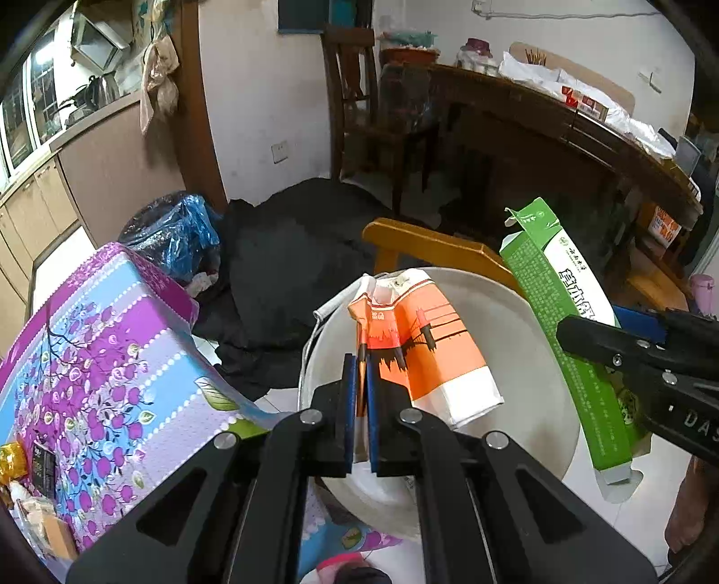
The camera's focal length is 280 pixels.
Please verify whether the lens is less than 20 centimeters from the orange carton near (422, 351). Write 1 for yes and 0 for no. 1
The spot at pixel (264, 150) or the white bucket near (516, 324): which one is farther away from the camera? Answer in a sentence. Comparing the white bucket near (516, 324) and the spot at pixel (264, 150), the more distant object is the spot at pixel (264, 150).
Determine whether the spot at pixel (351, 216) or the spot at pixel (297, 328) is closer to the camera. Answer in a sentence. Of the spot at pixel (351, 216) and the spot at pixel (297, 328), the one in front from the camera's view is the spot at pixel (297, 328).
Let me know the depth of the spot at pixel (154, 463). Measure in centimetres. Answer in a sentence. From the viewpoint of this photo, the spot at pixel (154, 463) is 15.2 centimeters away.
